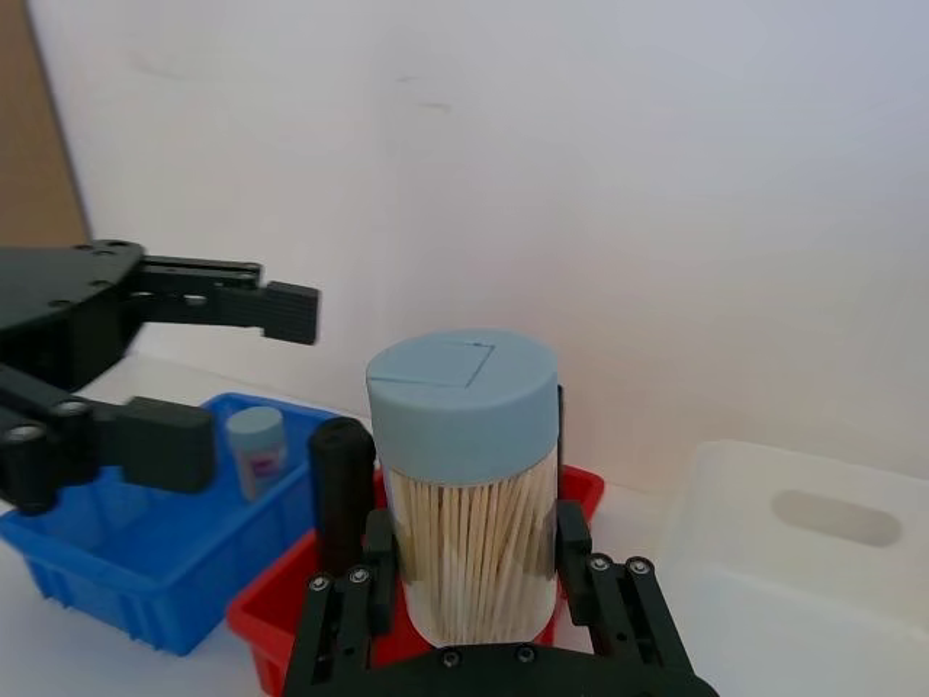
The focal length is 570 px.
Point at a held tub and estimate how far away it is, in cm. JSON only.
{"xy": [465, 494], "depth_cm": 12.5}
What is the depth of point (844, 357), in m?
0.43
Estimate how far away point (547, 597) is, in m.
0.15
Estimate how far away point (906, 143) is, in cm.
36.5
